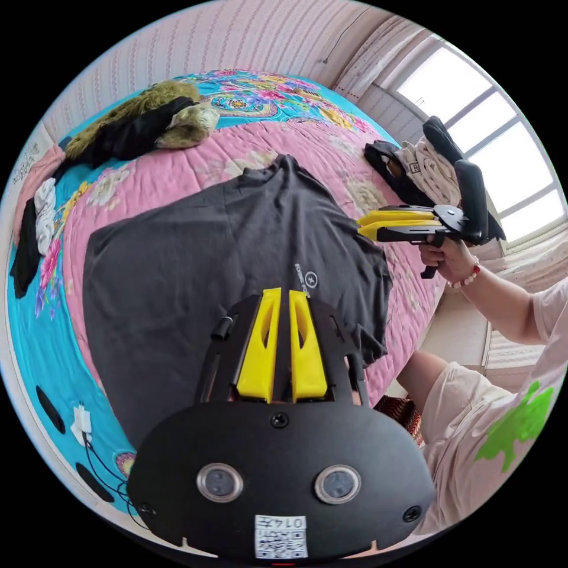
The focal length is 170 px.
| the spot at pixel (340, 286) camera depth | 315 mm. |
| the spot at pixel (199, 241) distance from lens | 247 mm. |
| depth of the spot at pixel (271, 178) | 307 mm. |
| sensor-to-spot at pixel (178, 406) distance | 179 mm. |
